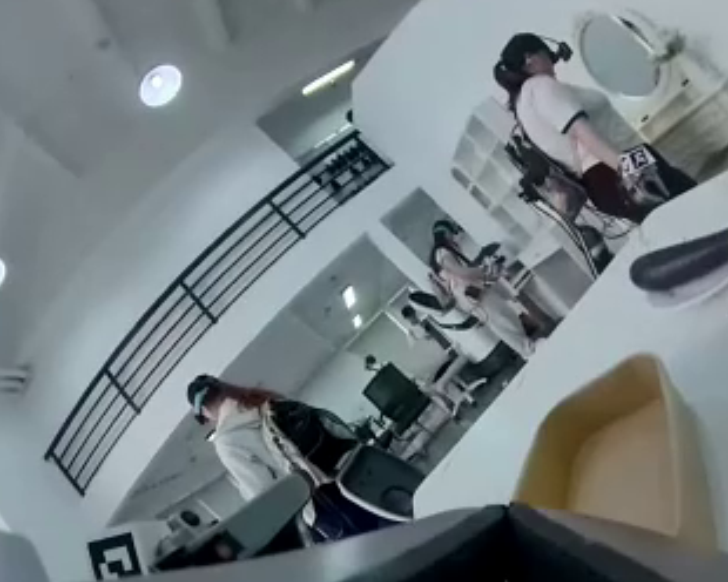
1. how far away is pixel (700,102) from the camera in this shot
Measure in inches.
40.4 in.
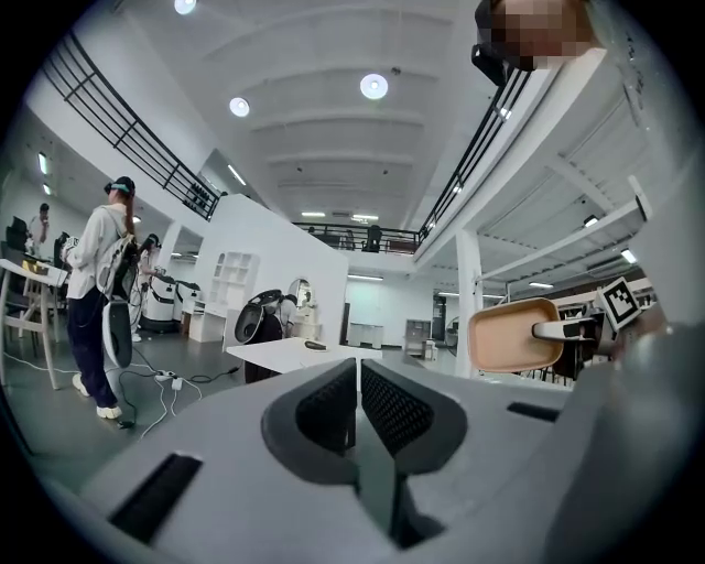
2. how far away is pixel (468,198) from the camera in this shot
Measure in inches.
73.8 in.
